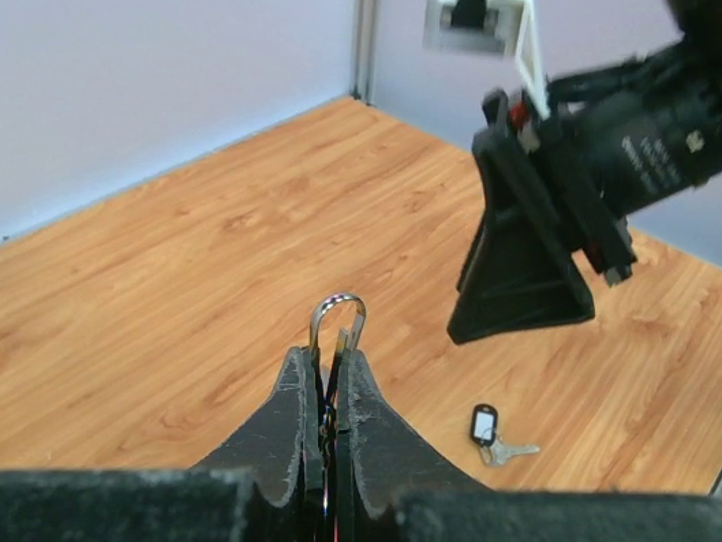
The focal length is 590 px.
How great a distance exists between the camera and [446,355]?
1.914 feet

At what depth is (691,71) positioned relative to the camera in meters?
0.246

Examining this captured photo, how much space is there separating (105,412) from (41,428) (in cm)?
5.3

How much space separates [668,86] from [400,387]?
0.363 meters

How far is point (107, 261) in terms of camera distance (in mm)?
652

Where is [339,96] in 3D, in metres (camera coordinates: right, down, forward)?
(-0.039, -0.302, 1.033)

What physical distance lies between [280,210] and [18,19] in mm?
345

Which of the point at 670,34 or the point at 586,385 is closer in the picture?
the point at 586,385

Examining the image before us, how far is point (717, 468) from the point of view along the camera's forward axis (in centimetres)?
51.0

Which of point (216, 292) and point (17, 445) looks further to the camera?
point (216, 292)

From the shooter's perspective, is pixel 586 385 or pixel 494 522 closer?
pixel 494 522

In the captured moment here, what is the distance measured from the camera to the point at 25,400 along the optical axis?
505 mm

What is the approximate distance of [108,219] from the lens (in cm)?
71.1

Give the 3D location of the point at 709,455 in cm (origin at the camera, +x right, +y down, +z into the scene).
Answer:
(30.4, 16.2, 52.0)

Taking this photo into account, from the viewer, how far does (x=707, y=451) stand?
523 millimetres

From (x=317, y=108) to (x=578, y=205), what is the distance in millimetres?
768

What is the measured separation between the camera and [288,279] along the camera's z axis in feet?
2.135
